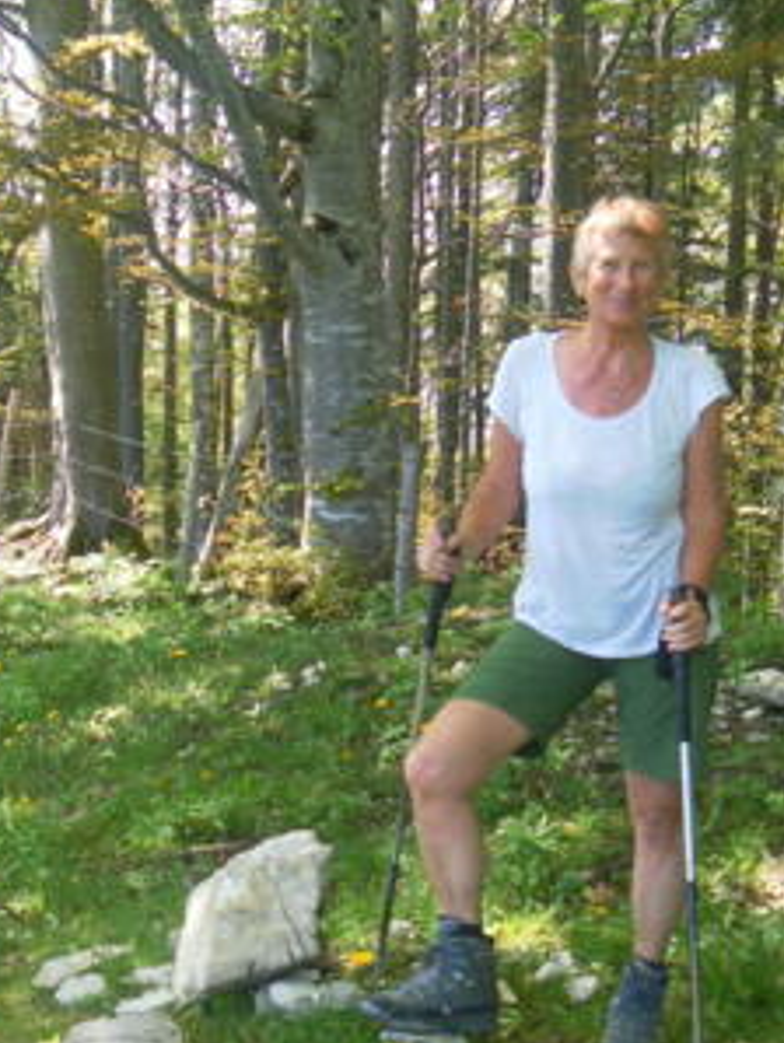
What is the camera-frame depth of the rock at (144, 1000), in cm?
433.0
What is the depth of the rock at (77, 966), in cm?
435.0
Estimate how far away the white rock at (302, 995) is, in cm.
422.0
